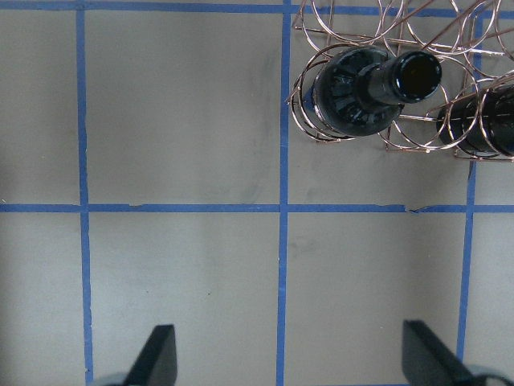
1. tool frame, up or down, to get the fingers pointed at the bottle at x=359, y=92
up
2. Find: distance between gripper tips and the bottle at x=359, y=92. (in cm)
17.7 cm
